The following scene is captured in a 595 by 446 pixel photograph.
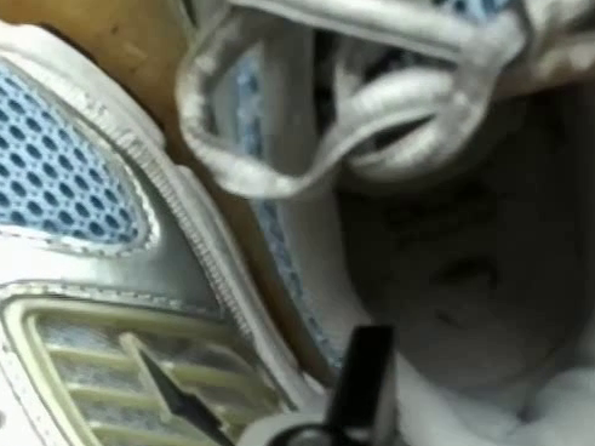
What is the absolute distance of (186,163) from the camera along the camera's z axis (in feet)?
0.772

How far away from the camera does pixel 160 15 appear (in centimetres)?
22.8

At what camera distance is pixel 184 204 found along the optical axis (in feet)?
0.715

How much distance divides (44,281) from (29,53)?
5.4 cm

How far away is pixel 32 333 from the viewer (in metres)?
0.182

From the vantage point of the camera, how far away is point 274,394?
0.209m

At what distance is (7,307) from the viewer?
0.182m

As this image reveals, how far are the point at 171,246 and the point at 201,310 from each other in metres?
0.016

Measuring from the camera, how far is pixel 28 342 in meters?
0.181

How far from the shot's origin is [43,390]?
177 millimetres

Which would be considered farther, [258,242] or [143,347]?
[258,242]

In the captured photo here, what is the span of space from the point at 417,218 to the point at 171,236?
0.059m

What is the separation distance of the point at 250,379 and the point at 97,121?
66mm

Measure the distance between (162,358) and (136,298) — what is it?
13 millimetres

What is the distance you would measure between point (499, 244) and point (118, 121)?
95 mm

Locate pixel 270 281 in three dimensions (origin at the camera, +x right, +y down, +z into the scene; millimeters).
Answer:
(-6, 16, 239)

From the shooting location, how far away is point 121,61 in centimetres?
23.1

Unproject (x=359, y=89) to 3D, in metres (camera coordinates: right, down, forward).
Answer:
(0.009, -0.020, 0.132)

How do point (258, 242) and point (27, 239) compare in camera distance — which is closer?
point (27, 239)

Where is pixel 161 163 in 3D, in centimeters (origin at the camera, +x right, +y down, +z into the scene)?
(-3.1, -1.4, 21.9)
